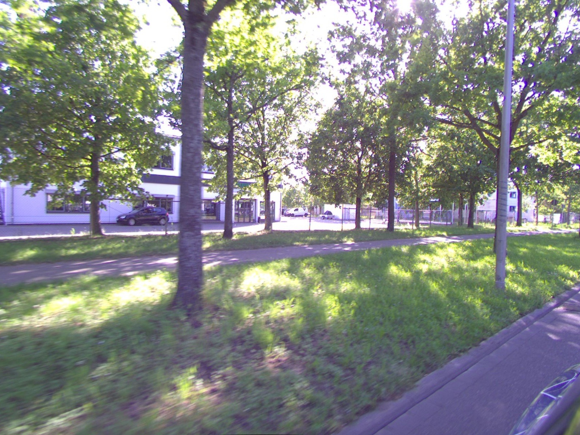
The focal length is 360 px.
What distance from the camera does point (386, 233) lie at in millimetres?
19456

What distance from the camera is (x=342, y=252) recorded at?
10.4 metres

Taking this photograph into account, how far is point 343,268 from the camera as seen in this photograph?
8.16 metres

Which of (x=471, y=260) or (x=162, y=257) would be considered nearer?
(x=162, y=257)

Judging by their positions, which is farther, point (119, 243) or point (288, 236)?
point (288, 236)

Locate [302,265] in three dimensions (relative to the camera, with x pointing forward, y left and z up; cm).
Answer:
(806, -28, -104)

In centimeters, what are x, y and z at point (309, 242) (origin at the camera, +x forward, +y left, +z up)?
(1388, -74, -93)

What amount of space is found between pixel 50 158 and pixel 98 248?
623cm

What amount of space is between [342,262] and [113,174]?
10295 millimetres

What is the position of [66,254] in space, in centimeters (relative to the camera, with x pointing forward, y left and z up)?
(831, 538, -86)

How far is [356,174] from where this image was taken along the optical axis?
2393 centimetres

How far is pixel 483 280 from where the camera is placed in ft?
25.5

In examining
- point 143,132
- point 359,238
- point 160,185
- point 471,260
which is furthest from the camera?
point 160,185

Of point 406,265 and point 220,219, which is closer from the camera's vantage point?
point 406,265

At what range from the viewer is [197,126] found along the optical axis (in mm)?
4488

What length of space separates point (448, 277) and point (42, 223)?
27.2m

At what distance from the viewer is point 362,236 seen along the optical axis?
57.7 feet

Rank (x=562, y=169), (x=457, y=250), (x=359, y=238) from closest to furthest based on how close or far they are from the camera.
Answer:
1. (x=457, y=250)
2. (x=359, y=238)
3. (x=562, y=169)

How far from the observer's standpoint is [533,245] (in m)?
15.8

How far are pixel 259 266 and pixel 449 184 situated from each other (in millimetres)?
27644

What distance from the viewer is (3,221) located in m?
24.0

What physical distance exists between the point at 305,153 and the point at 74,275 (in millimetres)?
15857

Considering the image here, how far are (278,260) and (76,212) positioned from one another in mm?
24159
